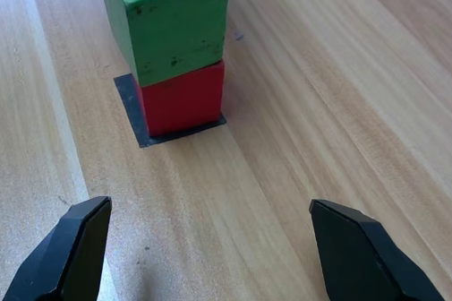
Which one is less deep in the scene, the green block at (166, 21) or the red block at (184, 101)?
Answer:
The green block.
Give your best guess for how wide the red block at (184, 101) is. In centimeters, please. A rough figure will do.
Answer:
4cm.
